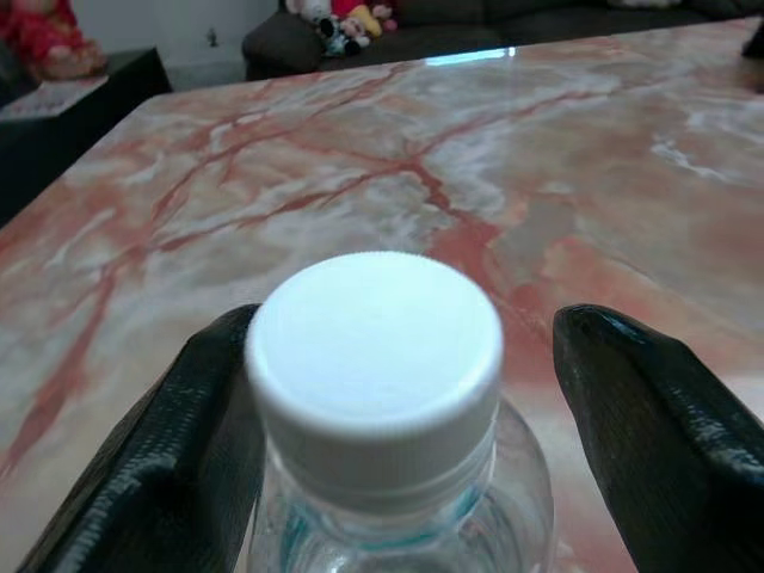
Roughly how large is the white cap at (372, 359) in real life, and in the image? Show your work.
Physical size ≈ 3.7 cm
Edge pixels: (359, 511), (382, 253)
Apparent size = √((382 − 359)² + (511 − 253)²) = 259 px
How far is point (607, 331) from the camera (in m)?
0.083
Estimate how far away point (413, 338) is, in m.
0.062
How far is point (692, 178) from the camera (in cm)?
32.8
